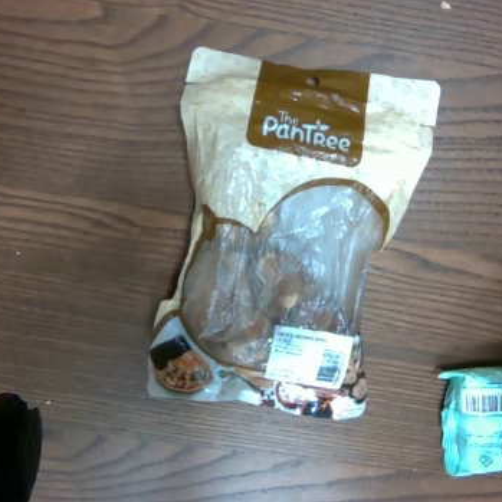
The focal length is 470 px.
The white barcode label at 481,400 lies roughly 26.6 cm from the fingertips.
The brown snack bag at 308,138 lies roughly 21.3 cm from the fingertips.
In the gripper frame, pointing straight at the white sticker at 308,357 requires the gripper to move down.
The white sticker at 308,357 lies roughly 19.8 cm from the fingertips.
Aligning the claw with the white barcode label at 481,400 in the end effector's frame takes 14.6 cm right and 14.9 cm down.
